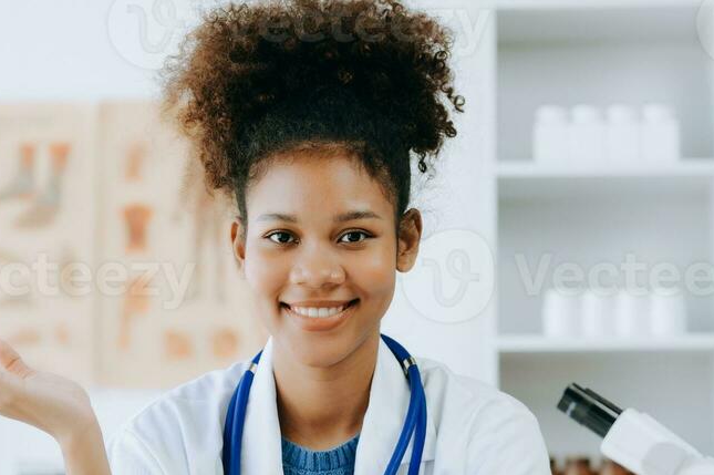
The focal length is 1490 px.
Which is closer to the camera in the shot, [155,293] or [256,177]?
[256,177]

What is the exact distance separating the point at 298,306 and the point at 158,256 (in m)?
1.84

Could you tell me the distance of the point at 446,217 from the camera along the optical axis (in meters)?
3.35

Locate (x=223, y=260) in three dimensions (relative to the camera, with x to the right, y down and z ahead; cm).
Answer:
(-31, 5, 344)

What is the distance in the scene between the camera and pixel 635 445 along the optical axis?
1252 millimetres

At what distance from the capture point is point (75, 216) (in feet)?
11.3

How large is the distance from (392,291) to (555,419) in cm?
182

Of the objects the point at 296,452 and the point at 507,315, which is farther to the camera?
the point at 507,315

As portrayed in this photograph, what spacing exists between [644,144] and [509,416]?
168 centimetres

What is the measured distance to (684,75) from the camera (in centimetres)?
350

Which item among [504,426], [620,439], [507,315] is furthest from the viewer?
[507,315]

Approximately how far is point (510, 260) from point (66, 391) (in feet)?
7.50

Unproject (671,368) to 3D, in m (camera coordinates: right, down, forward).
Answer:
(0.71, 0.30, 3.42)

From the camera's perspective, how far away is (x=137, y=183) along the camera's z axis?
344 cm

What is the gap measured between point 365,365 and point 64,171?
1.87 metres

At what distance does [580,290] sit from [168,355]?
94 centimetres

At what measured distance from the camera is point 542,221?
3.47m

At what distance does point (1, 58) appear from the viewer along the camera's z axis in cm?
348

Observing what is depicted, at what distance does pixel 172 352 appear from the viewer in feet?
11.2

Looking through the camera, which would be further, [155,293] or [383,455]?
[155,293]

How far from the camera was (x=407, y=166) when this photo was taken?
1.77m

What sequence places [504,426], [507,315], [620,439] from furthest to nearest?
[507,315]
[504,426]
[620,439]

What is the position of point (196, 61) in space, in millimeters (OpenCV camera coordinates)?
(-195, -214, 1817)
